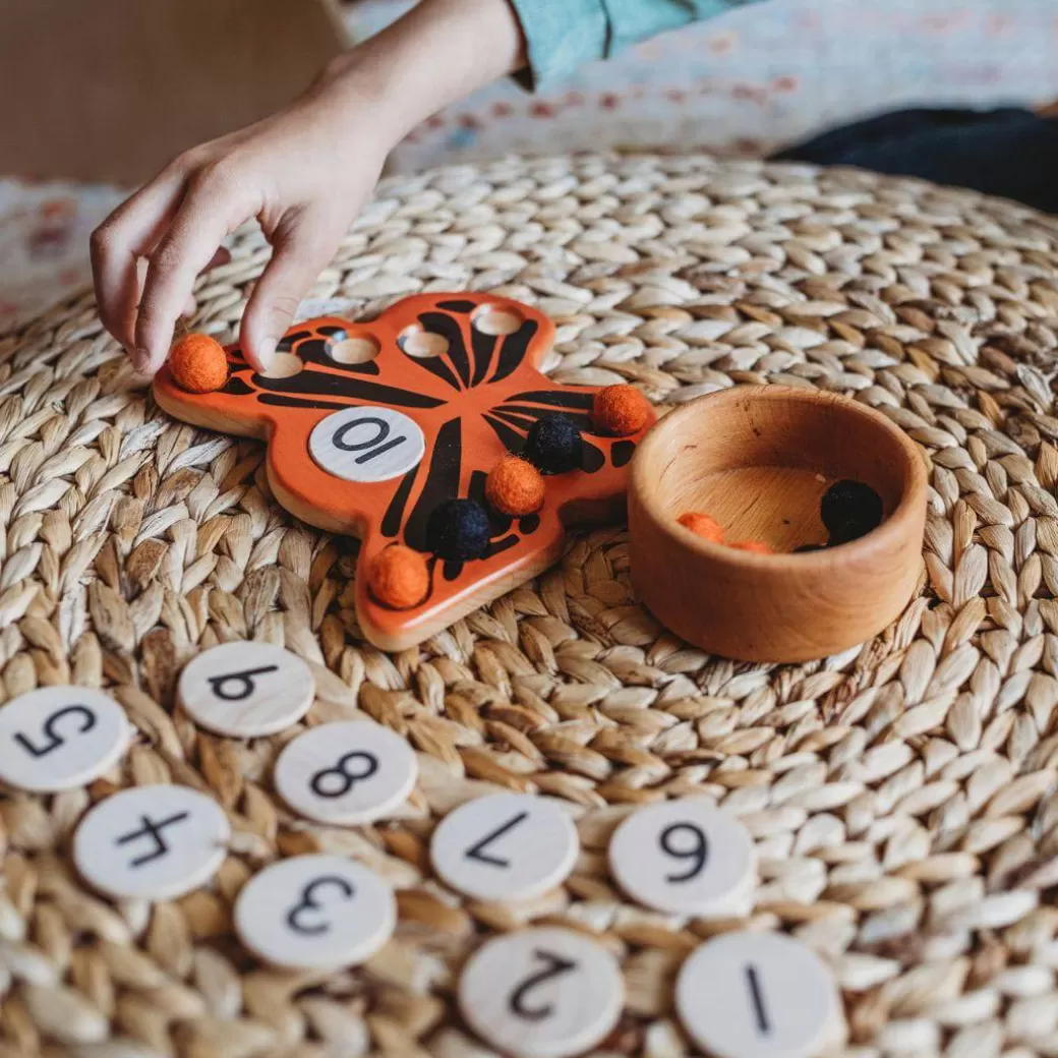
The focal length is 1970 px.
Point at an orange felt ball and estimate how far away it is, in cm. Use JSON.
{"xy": [399, 577], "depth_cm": 57.8}
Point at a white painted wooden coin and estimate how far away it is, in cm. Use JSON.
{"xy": [315, 914], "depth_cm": 51.6}
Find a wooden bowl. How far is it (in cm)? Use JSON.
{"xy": [781, 511], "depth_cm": 62.0}
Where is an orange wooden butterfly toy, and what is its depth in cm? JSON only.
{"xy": [417, 442], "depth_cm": 64.1}
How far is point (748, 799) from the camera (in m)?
0.551
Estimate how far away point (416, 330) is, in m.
0.707
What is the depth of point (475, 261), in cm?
75.6
